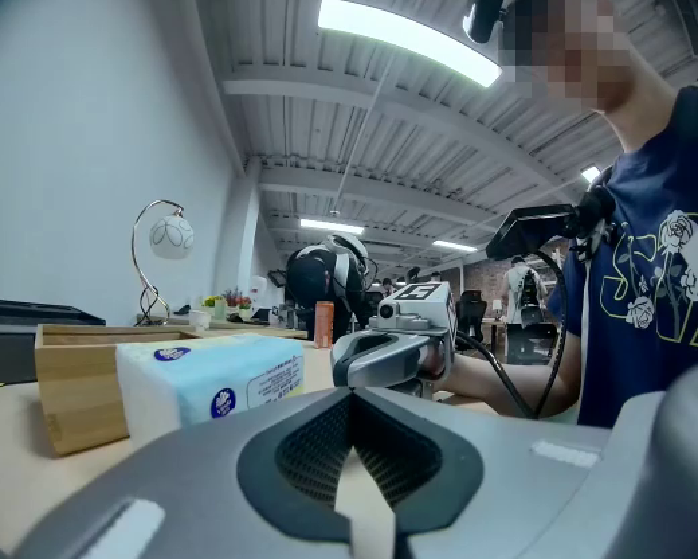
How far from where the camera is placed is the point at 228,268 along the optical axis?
2.285 metres

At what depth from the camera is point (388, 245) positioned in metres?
4.851

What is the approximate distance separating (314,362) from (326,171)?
10.534ft

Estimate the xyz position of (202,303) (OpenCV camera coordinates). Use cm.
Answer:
(-156.2, 23.3, 185.7)

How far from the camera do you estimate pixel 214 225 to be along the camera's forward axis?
202.4cm

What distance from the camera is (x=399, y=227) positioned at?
15.128ft

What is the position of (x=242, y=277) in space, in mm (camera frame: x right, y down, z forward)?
(-1406, -38, 2483)

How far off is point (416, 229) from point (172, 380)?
16.489 feet

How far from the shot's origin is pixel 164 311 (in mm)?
1222

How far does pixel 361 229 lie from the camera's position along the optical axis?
4097 millimetres

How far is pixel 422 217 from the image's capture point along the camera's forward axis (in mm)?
4106

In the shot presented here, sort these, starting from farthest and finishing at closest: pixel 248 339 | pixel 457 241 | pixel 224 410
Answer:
pixel 457 241
pixel 248 339
pixel 224 410

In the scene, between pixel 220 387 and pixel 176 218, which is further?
pixel 176 218

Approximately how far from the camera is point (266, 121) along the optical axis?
6.606 feet

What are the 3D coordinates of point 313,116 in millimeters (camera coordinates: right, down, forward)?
(-401, -1901, 1994)

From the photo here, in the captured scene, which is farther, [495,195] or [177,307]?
[495,195]

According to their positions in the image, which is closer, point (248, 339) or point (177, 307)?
point (248, 339)

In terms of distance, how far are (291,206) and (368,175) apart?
1.822m

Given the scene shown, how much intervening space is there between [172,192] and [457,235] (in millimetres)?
5230

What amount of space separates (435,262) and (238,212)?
455.8 cm

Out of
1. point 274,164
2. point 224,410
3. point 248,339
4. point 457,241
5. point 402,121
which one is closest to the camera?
point 224,410

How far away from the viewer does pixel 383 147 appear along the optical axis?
2.463 meters

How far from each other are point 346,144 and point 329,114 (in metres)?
0.522
